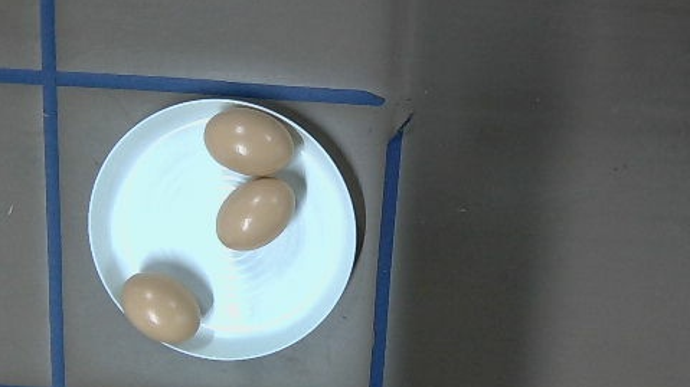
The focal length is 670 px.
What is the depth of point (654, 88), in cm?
44.0
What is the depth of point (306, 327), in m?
0.47
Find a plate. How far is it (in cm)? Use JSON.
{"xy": [288, 289], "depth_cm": 46.7}
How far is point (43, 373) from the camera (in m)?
0.49
